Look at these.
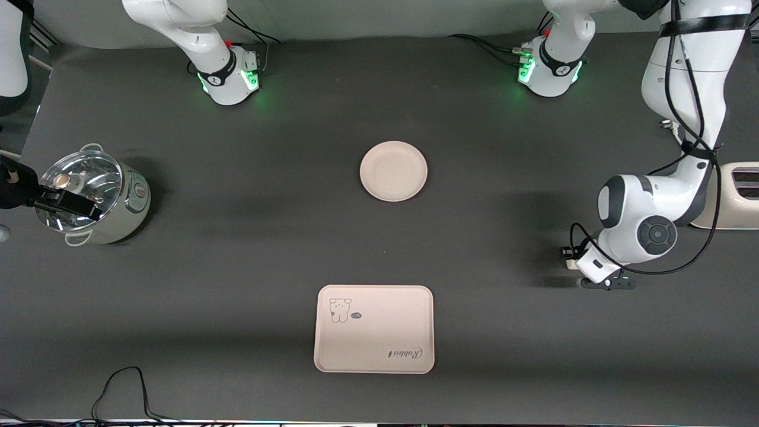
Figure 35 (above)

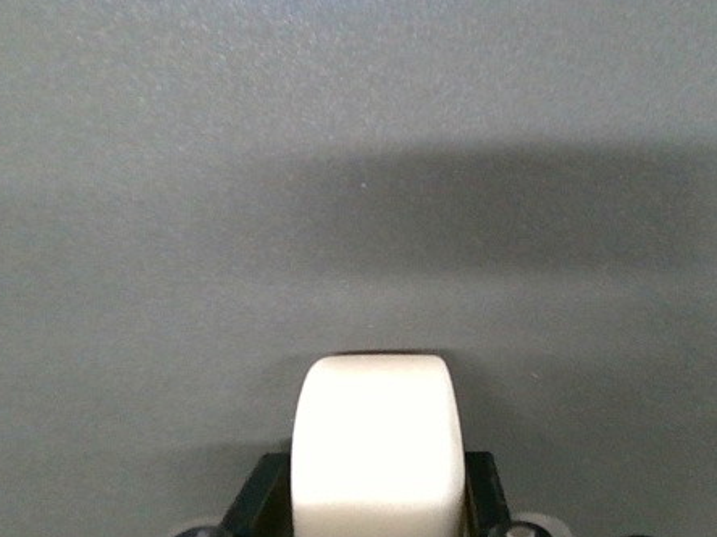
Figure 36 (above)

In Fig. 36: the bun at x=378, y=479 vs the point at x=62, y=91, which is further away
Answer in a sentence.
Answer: The point at x=62, y=91 sits farther back.
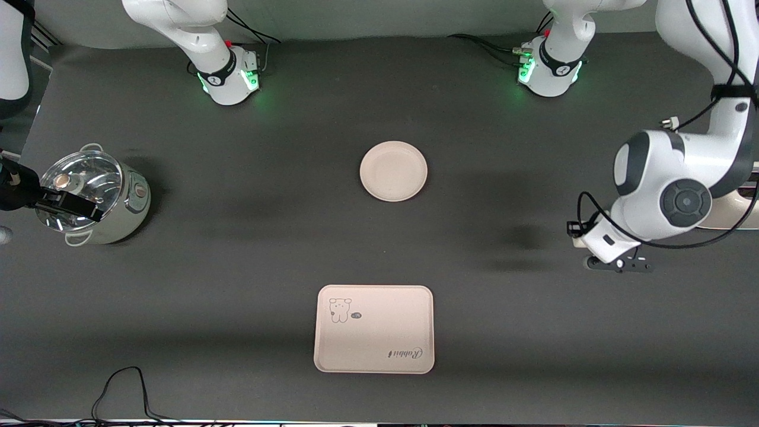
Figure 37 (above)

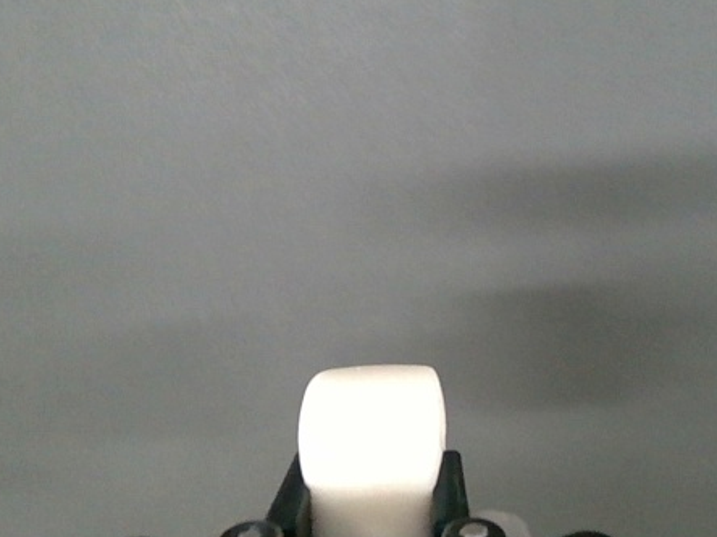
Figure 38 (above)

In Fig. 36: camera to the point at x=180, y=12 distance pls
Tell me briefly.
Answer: Somewhere near 5.6 in.
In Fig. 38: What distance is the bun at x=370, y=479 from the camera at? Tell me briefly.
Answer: Around 5.2 in.
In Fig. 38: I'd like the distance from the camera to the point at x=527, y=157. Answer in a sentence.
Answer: The camera is 11.3 in from the point at x=527, y=157.
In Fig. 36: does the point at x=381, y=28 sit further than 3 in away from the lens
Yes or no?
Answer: yes
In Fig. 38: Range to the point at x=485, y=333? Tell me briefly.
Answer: Looks like 12.5 in.
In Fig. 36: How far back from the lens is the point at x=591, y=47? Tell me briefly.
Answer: About 5.2 in from the camera.
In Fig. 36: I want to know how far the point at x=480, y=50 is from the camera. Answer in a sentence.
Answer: The point at x=480, y=50 sits about 5.3 in away.
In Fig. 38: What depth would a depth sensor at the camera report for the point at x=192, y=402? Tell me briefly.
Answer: 13.8 in, roughly.
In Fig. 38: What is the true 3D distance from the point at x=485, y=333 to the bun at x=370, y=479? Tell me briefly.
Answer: Estimated: 7.7 in.
